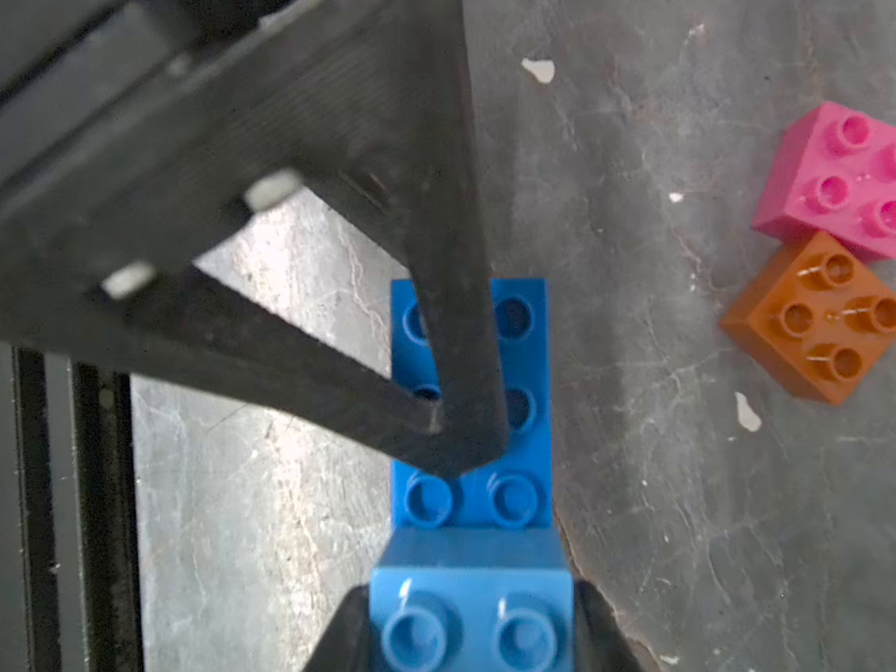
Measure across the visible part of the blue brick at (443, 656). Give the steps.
Actual size ≈ 3.0 cm
Opposite edges: (373, 656), (572, 656)
Size in the image = 572 − 373 = 199 px
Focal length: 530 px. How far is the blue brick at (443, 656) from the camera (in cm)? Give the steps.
Depth = focal length × actual size ÷ size in the image = 530 × 3.0 ÷ 199 = 8.0 cm
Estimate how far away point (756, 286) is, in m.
0.154
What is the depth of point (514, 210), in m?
0.165
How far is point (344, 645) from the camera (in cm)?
7.8
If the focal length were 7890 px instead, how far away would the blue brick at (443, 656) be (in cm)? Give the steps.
Depth = focal length × actual size ÷ size in the image = 7890 × 3.0 ÷ 199 = 118.9 cm
